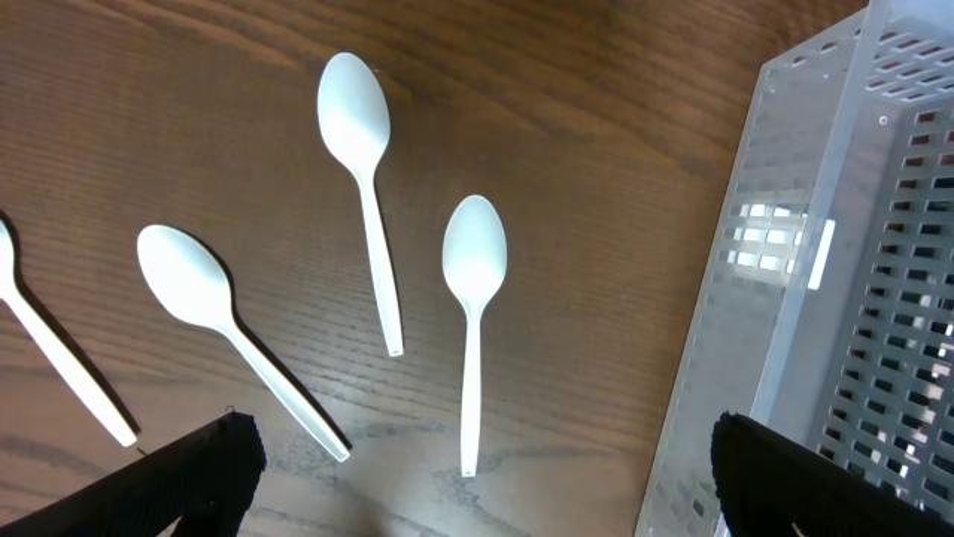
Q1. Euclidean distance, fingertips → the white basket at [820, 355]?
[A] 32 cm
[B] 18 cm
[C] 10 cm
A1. [A]

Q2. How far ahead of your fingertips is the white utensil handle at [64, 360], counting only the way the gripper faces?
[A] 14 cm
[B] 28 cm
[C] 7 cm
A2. [A]

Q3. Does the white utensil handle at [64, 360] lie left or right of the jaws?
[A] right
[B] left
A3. [B]

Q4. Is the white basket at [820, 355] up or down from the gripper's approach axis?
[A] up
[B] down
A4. [B]

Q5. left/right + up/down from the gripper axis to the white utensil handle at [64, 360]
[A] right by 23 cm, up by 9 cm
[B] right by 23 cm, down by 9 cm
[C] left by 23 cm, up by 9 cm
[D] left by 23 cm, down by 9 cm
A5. [D]

